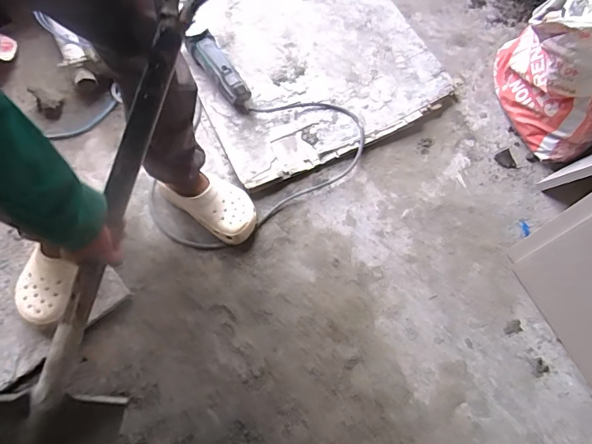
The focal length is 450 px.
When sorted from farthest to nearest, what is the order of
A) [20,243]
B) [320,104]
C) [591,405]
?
[320,104] > [20,243] > [591,405]

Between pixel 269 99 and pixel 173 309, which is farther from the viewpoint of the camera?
pixel 269 99

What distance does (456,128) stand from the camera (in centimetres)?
106.1

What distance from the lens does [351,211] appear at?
100.5cm

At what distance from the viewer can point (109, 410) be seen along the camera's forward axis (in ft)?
2.299

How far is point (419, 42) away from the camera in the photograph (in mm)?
1138

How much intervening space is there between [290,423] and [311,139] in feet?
2.007

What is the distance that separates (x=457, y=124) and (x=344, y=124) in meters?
0.276

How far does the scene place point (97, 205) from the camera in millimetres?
561

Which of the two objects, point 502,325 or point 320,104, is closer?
point 502,325

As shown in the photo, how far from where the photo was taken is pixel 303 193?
3.383ft

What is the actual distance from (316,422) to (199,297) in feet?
1.116

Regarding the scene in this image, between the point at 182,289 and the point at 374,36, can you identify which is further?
the point at 374,36

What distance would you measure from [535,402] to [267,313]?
0.550m

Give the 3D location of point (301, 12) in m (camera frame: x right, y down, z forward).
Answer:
(0.016, -0.569, 1.201)

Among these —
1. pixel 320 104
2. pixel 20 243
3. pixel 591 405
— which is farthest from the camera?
pixel 320 104

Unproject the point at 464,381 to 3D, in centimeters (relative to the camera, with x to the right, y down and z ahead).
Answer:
(33.0, 31.0, 86.2)

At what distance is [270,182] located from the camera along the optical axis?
39.86 inches

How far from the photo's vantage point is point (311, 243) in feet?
3.214

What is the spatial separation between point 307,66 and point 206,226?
1.604 feet

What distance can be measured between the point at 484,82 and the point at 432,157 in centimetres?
25.9

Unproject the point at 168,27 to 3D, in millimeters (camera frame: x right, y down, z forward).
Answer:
(-157, -242, 559)

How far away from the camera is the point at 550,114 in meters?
0.920
